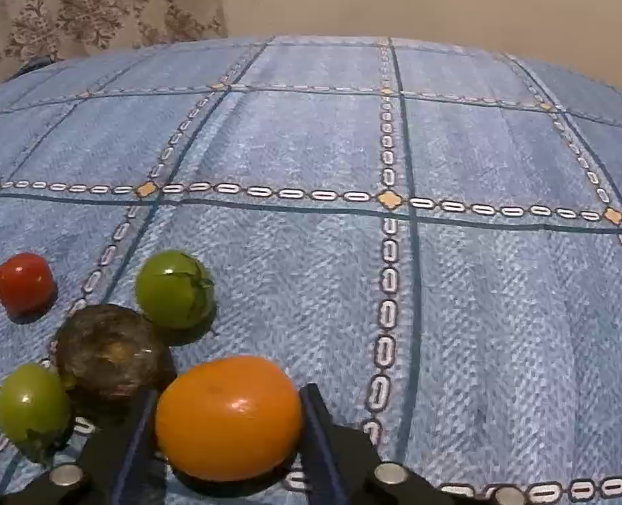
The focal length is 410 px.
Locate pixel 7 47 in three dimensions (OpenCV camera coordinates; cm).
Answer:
(-44.0, -33.7, 44.8)

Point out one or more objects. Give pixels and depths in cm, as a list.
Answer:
- blue checked cloth (467, 278): 16.1 cm
- green fruit (32, 405): 10.2 cm
- red fruit (23, 283): 14.2 cm
- big orange fruit (229, 419): 9.4 cm

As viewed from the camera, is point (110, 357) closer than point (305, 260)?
Yes

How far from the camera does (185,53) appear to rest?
37.7 centimetres

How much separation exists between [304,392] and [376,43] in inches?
14.59

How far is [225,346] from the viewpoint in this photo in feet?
0.47

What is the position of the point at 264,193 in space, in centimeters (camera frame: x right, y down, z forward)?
(-2.2, -2.9, 20.1)

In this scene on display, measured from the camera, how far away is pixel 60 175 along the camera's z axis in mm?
222

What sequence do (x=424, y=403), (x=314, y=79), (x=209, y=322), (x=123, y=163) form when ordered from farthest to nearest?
(x=314, y=79)
(x=123, y=163)
(x=209, y=322)
(x=424, y=403)

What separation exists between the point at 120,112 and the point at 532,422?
31.4cm

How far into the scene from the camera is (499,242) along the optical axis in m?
0.17

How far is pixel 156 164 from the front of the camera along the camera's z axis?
22.3 centimetres

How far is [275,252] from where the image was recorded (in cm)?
17.4

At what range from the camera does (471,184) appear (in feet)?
0.66

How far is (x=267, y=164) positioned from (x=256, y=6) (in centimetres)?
91.6

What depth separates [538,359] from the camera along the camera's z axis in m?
0.13

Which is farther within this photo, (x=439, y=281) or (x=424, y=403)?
(x=439, y=281)

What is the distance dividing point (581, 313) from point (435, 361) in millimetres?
72
